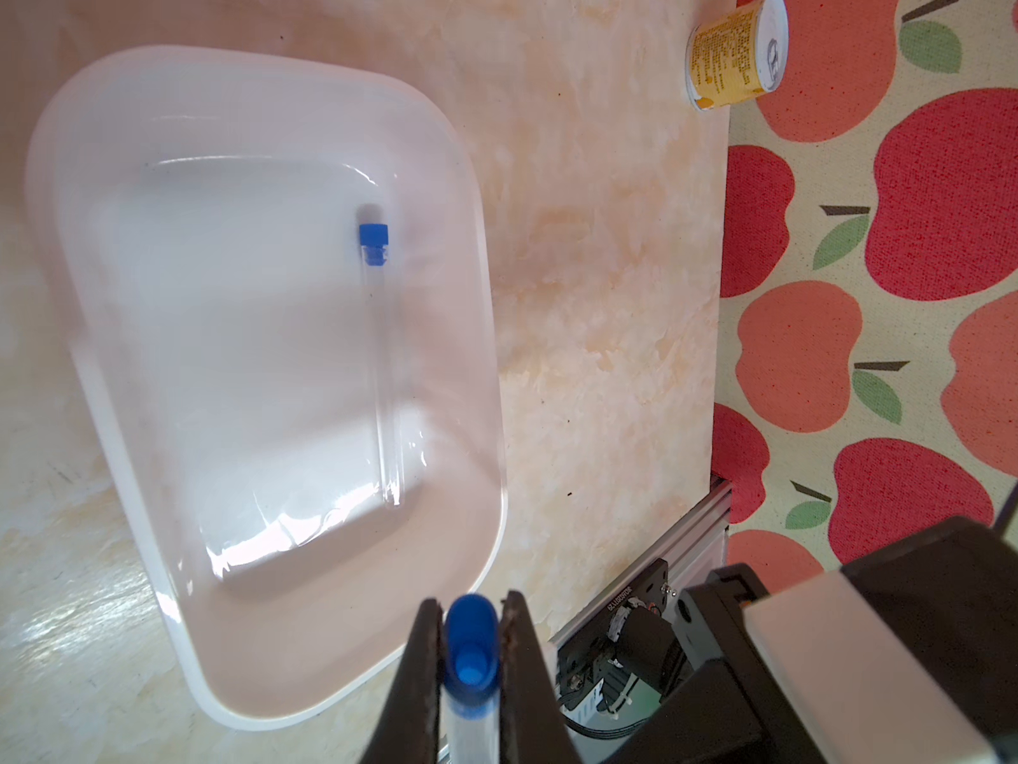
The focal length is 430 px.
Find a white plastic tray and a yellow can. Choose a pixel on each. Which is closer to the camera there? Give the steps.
White plastic tray: at (209, 163), depth ≈ 19.0 cm
Yellow can: at (735, 49), depth ≈ 39.1 cm
Depths: 19.0 < 39.1
Answer: white plastic tray
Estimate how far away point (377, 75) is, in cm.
16.9
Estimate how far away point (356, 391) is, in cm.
24.9
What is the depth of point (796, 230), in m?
0.54
